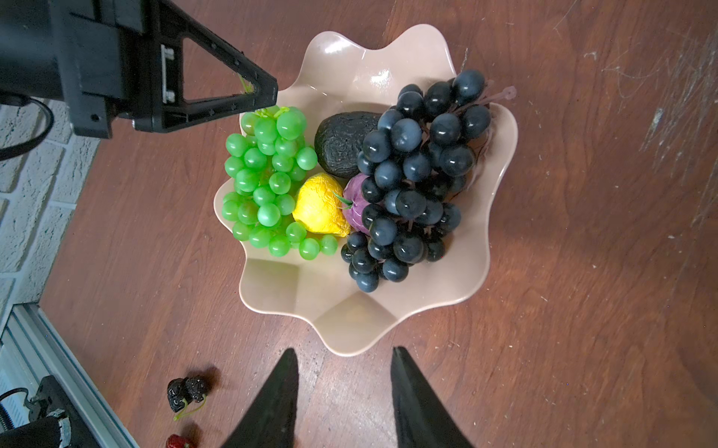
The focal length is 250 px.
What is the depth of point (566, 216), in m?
0.198
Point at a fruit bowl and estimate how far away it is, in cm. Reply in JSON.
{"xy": [350, 78], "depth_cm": 24.5}
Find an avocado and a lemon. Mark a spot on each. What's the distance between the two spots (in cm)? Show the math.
Avocado: pixel (342, 131), depth: about 21.5 cm
Lemon: pixel (318, 210), depth: about 22.4 cm
Gap in the image plane: about 6.7 cm
Depth gap = 22.4 - 21.5 = 0.9 cm
Total distance = sqrt(gap in the image plane^2 + depth gap^2) = sqrt(6.7^2 + 0.9^2) = 6.8 cm
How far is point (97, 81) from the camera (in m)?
0.126
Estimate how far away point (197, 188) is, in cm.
37.1
